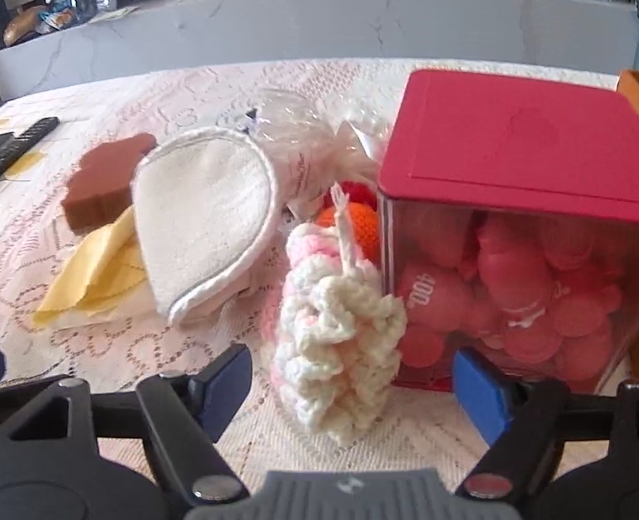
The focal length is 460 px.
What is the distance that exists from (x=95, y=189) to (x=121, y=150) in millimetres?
65

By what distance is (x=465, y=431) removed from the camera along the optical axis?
0.20 meters

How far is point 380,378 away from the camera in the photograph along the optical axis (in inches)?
7.14

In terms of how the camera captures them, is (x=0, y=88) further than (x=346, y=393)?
Yes

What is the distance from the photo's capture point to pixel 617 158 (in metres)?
0.15

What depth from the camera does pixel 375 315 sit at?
0.16 m

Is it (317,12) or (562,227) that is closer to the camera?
(562,227)

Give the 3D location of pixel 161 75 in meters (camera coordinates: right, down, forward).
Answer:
(-0.236, -0.267, 0.614)

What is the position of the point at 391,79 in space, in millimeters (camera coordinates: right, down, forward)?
(81, -208, 501)

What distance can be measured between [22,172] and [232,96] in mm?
274

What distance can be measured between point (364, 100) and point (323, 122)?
0.657 feet

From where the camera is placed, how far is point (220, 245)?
0.26 m

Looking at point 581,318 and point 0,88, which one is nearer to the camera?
point 581,318

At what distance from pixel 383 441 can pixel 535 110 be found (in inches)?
6.63

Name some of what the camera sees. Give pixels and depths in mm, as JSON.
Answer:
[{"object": "magenta lid", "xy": [531, 142], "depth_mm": 166}, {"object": "crinkled plastic bag", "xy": [313, 161], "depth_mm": 274}, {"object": "long marble console", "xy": [299, 19], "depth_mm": 1545}, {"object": "black remote", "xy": [7, 157], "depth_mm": 482}]

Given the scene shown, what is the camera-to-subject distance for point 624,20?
122.6 centimetres

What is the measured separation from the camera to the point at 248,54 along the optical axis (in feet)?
5.52

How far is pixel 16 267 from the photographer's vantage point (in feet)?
1.10
